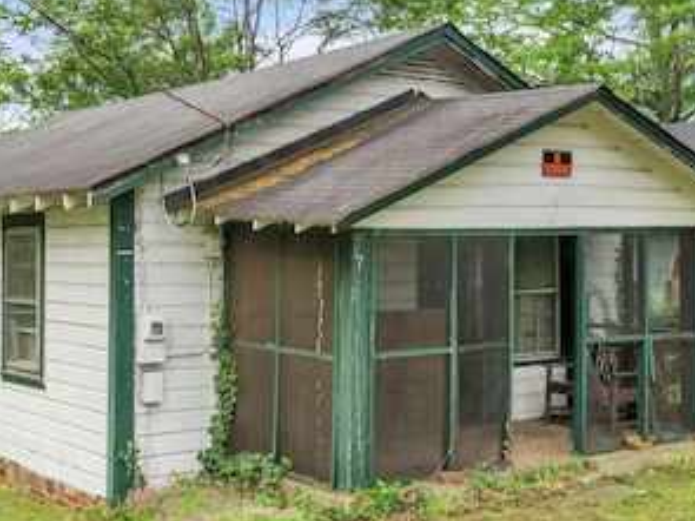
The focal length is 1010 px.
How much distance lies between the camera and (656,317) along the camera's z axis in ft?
31.6

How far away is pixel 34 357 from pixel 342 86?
3.80 metres

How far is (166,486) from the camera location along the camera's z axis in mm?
8470

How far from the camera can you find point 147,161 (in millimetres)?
8282

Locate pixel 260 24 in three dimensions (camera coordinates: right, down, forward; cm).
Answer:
(-236, -650, 2844)

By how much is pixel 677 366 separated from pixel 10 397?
21.3ft

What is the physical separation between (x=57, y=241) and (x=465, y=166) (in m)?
3.80

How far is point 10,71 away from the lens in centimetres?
2872

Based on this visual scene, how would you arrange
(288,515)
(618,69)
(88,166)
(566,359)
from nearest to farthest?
(288,515)
(88,166)
(566,359)
(618,69)

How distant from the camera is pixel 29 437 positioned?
963 centimetres

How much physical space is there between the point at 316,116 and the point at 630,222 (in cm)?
309

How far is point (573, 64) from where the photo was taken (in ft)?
87.7

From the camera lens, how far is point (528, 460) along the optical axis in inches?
356

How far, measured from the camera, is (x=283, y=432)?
834cm

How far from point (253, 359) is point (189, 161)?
5.69 feet

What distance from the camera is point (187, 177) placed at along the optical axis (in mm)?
8712

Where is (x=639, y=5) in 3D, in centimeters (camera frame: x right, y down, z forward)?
(792, -690, 2694)

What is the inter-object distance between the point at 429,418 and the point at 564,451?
1.99 meters

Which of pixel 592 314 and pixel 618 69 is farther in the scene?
pixel 618 69

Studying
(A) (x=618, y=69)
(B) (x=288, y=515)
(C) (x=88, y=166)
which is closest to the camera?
(B) (x=288, y=515)

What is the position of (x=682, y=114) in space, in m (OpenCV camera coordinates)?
(9.59, -4.20, 28.37)

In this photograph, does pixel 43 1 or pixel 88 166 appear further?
pixel 43 1

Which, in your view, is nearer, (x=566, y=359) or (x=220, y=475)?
(x=220, y=475)
